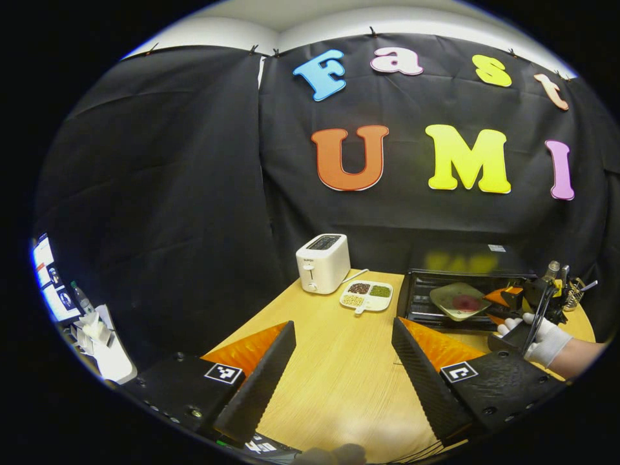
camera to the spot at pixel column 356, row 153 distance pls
About 750 mm from the camera.
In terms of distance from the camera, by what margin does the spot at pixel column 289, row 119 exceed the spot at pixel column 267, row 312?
About 197 mm further away.
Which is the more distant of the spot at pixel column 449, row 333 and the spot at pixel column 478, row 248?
I'd go with the spot at pixel column 478, row 248.
